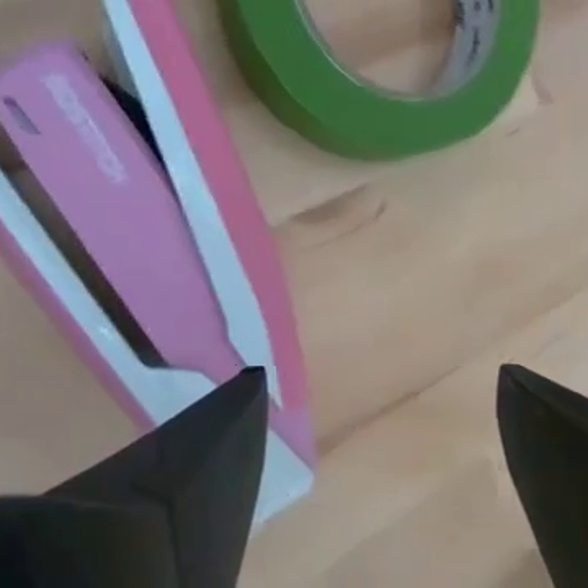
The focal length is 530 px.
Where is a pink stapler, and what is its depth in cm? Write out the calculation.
Location: (136, 247)
Opposite edges: (39, 300), (232, 149)
Apparent span = √((232 − 39)² + (300 − 149)²) = 245 px
True span ≈ 6.9 cm
Depth = focal length × true span ÷ apparent span = 530 × 6.9 ÷ 245 = 14.9 cm
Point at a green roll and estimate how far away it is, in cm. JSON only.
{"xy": [365, 121], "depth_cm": 18.4}
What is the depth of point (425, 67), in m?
0.214
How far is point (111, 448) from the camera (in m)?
0.183
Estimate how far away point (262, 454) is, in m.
0.098
